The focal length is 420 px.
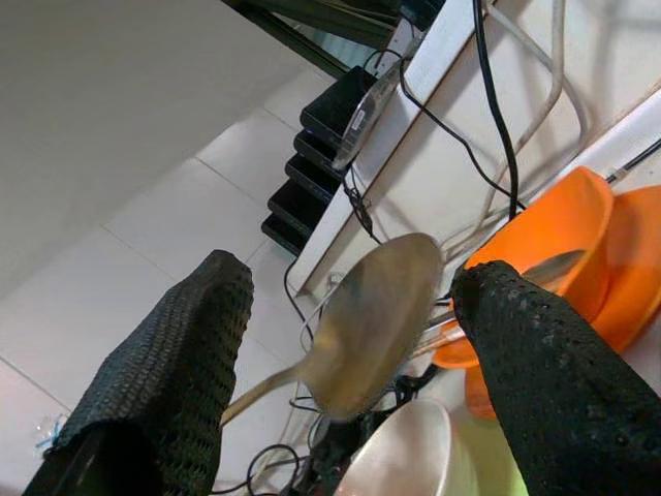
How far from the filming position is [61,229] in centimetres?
82.4

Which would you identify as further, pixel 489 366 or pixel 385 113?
pixel 385 113

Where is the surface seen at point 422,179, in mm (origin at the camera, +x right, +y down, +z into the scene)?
(121, -85, 540)

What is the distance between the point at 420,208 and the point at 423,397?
0.247 metres

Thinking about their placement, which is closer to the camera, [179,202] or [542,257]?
[542,257]

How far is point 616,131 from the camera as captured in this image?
0.388 meters

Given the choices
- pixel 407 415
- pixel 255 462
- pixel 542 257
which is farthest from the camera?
pixel 255 462

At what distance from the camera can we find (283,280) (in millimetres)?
898

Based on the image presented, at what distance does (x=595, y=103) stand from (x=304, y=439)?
2.213 feet

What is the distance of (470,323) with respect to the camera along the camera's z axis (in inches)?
3.72

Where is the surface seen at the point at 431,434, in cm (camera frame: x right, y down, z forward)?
(7.3, 13.7, 29.8)

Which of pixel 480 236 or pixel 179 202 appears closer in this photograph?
pixel 480 236

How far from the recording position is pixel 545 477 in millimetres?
66

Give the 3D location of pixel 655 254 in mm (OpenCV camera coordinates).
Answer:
(204, 6, 258)

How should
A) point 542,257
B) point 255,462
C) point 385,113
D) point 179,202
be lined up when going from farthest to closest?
point 179,202 → point 255,462 → point 385,113 → point 542,257

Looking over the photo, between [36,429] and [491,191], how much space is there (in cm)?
76.6

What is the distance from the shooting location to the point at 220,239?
900mm

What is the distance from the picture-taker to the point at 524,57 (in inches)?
15.18

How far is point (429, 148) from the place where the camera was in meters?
0.503

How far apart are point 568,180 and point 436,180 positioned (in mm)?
200

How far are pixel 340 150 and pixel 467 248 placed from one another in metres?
0.224

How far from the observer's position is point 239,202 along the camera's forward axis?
0.957 metres
